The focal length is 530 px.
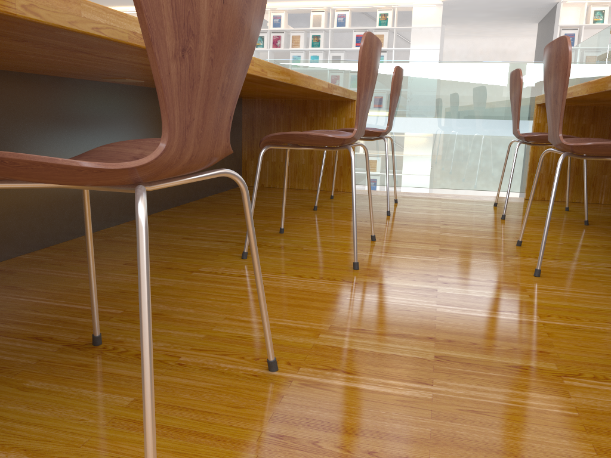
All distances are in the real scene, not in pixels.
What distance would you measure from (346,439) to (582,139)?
153 cm

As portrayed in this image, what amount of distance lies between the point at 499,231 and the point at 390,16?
734cm

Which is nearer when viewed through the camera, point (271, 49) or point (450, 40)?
point (271, 49)

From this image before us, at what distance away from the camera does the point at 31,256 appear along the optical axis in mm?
1643

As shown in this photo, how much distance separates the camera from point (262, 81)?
1.75 m

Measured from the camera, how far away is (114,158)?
2.75 feet

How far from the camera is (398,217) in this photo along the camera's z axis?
248cm

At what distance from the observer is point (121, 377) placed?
908 mm

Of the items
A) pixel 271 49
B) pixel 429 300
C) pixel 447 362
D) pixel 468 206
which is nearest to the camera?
pixel 447 362

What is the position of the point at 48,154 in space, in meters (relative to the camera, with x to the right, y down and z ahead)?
(-0.84, -0.25, 1.73)

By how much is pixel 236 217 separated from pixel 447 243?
3.04 ft

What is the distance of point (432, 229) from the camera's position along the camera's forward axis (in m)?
2.22

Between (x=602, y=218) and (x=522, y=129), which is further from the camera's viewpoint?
(x=522, y=129)

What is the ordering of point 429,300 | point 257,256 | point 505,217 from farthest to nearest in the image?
point 505,217 → point 429,300 → point 257,256

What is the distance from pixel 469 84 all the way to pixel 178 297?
8.16 ft

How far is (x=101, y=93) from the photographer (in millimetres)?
1975

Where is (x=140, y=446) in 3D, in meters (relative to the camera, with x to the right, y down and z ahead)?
(-0.22, 0.30, 0.72)

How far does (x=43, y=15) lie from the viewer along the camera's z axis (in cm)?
70

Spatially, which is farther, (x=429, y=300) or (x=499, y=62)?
(x=499, y=62)

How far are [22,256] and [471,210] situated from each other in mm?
2063

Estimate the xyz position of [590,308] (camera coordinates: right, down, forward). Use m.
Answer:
(0.71, 0.20, 1.32)

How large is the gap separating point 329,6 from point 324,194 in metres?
6.54

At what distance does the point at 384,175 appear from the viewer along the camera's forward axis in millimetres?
3356
